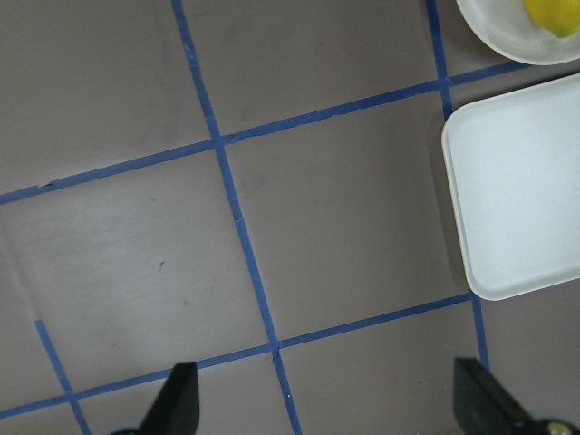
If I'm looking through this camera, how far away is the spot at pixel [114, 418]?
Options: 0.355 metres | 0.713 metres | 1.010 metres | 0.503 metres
0.503 metres

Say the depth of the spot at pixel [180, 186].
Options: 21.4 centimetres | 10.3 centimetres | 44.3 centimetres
44.3 centimetres

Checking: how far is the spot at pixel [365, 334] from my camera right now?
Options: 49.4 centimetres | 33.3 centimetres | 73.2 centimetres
49.4 centimetres

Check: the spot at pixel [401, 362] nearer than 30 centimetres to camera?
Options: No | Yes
No

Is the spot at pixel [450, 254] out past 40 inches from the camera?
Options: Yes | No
No

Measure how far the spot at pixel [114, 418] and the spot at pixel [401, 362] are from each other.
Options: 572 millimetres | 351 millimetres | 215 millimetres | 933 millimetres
351 millimetres

